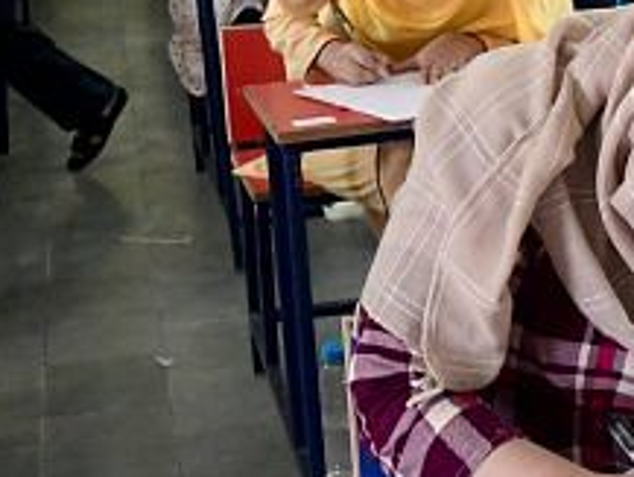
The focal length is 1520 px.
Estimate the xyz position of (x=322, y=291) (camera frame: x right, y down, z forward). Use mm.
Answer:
(17, 128, 3789)

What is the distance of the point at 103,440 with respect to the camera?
10.2ft

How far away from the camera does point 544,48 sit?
1.41m

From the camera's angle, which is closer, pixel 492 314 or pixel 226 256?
pixel 492 314

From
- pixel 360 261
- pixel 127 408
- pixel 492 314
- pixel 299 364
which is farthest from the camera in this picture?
pixel 360 261

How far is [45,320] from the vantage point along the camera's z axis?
3725 millimetres

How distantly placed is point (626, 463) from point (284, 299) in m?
1.26

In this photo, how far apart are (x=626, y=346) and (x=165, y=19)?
5500 mm

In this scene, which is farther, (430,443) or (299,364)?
(299,364)

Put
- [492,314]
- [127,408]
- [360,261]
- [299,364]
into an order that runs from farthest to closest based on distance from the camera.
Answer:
[360,261] > [127,408] > [299,364] > [492,314]

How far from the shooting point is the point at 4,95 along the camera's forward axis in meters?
4.93

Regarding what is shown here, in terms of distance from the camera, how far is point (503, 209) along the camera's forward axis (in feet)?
4.45

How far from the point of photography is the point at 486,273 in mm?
1351

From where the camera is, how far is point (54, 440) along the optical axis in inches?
123

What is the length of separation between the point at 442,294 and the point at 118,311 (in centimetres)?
245

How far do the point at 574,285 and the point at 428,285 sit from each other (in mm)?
135

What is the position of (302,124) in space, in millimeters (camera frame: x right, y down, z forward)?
(-22, -185, 2486)

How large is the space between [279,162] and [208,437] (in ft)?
2.52

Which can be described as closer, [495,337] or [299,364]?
[495,337]

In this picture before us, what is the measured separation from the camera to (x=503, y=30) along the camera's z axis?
2.92 m

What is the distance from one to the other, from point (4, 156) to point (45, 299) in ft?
4.15

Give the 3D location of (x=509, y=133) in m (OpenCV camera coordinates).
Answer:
(0.17, -0.10, 1.37)

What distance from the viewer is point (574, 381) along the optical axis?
4.80ft
